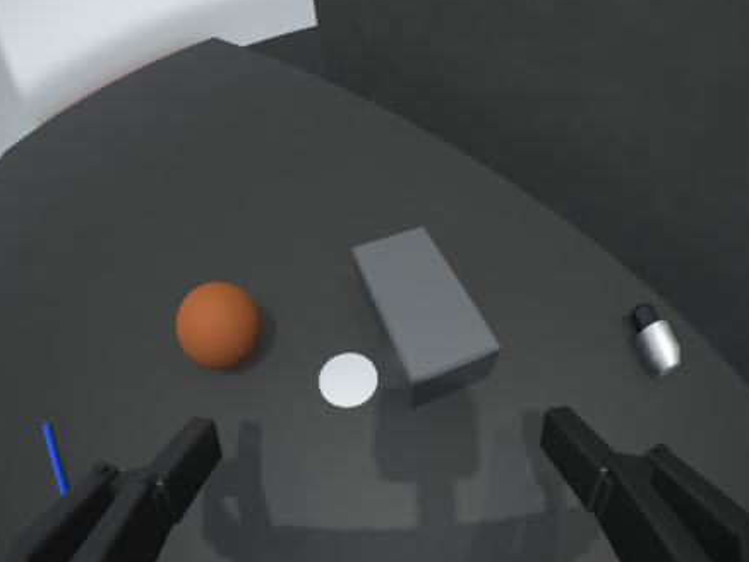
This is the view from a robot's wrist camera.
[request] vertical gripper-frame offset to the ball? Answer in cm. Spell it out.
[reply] Up: three centimetres.
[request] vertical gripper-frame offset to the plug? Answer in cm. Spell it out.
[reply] Up: two centimetres.
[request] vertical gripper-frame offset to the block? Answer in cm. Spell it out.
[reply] Up: three centimetres.
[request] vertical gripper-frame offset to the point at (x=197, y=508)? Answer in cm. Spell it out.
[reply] Down: four centimetres.
